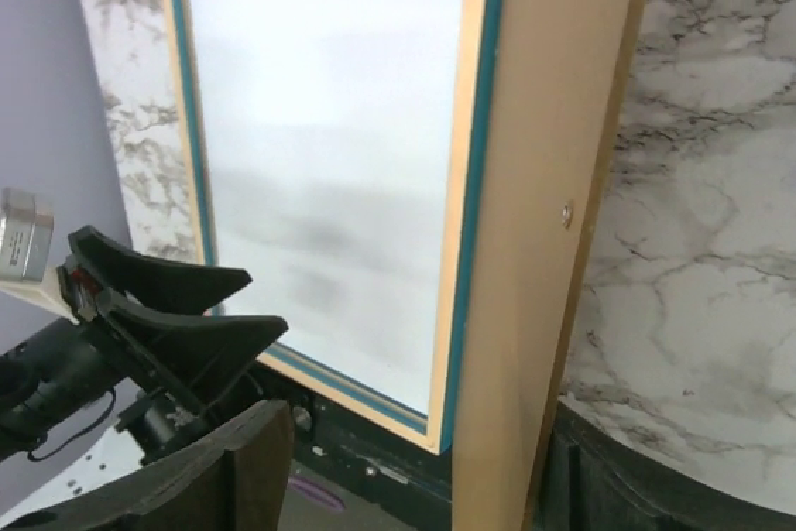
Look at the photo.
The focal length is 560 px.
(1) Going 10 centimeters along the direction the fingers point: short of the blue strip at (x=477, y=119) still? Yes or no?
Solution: Yes.
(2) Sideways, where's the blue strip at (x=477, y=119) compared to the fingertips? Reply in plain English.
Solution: The lateral move that lines the hand up with the blue strip at (x=477, y=119) is 3.8 centimeters to the right.
